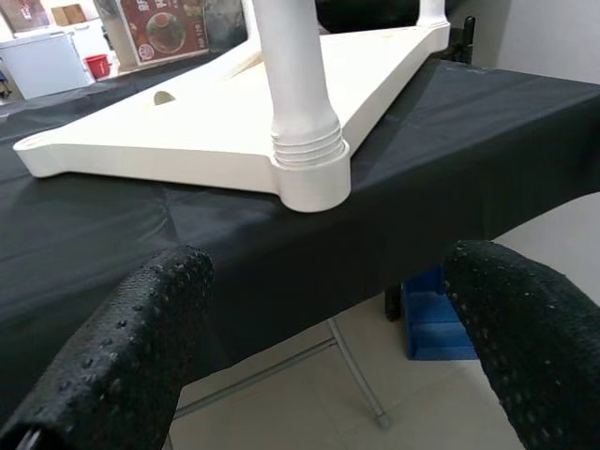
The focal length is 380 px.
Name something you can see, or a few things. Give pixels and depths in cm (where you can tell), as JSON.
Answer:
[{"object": "blue box", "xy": [435, 314]}, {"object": "socket", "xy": [310, 177], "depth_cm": 22.9}]

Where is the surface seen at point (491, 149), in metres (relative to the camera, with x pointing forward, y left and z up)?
(0.286, -0.142, 0.056)

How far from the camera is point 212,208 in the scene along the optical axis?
26.5 centimetres

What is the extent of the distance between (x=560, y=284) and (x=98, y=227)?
10.86 inches

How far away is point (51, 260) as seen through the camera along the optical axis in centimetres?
24.2

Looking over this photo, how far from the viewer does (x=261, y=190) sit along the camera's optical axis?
0.268 m

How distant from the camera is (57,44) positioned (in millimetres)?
1004

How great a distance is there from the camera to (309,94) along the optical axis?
213 mm

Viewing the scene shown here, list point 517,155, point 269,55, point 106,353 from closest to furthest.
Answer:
point 106,353, point 269,55, point 517,155

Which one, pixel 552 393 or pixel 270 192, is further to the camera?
pixel 270 192

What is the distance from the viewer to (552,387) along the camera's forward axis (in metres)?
0.062

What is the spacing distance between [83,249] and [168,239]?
0.057 m

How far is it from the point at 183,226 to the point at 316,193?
3.59 inches

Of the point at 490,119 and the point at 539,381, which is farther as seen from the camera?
the point at 490,119

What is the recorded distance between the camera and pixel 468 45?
2.271ft

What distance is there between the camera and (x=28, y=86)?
101.2cm

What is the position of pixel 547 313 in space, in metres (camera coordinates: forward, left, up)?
(0.067, -0.043, -0.016)

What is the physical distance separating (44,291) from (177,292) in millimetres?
182
